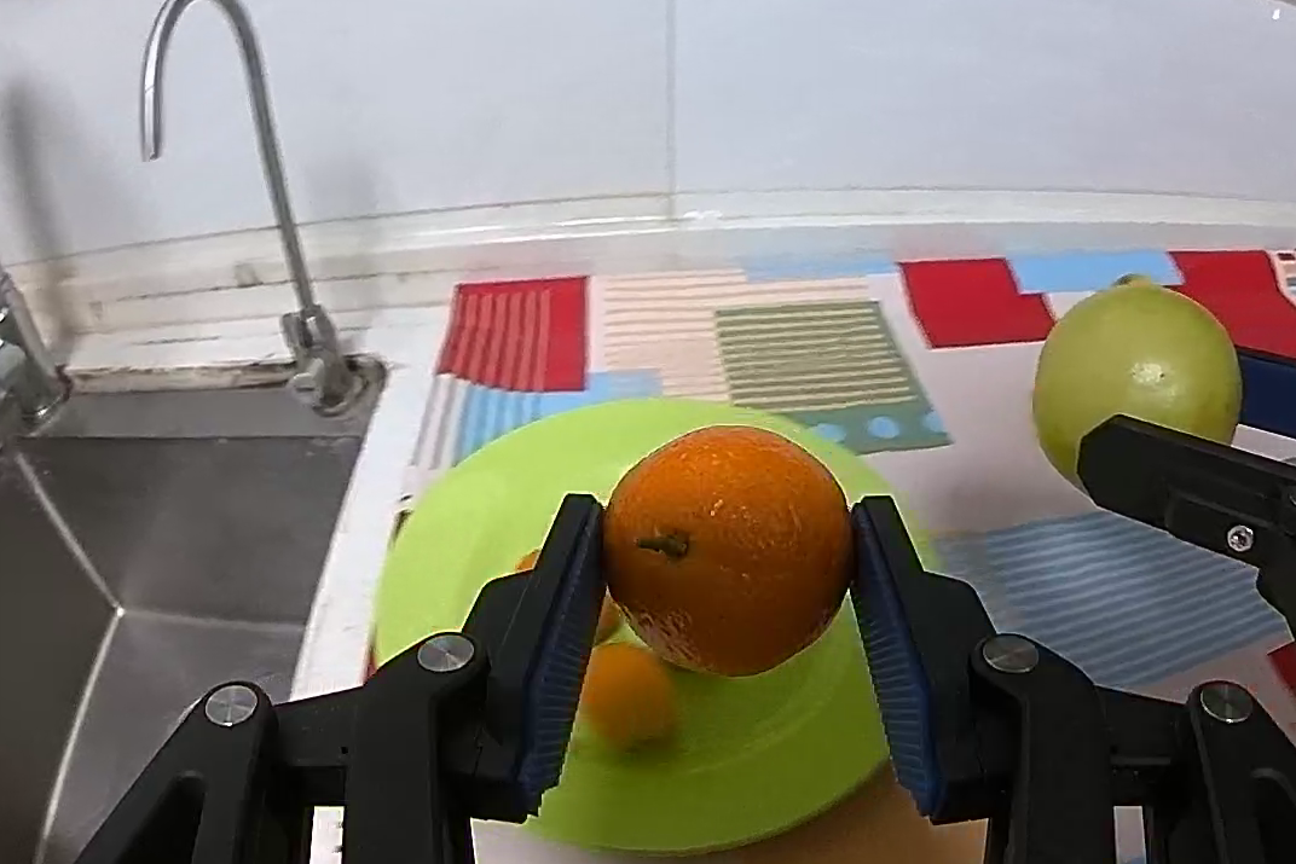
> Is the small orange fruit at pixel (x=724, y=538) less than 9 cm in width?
Yes.
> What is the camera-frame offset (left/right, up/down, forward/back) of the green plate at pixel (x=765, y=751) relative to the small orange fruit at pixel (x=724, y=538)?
1.3 cm to the right; 11.2 cm down; 11.7 cm forward.
